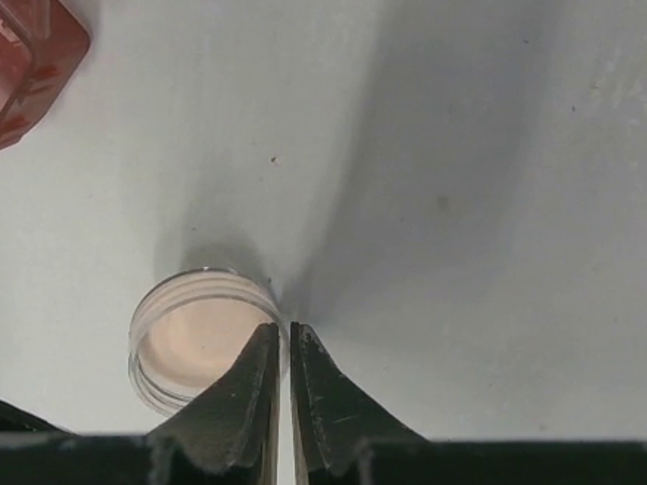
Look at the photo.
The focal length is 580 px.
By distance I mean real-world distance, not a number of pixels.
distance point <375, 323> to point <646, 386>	63 mm
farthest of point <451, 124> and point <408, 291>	Point <408, 291>
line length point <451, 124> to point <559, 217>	29 mm
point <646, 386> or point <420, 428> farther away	Point <420, 428>
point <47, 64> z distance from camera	124 mm
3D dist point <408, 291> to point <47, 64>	97 mm
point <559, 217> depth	122 mm
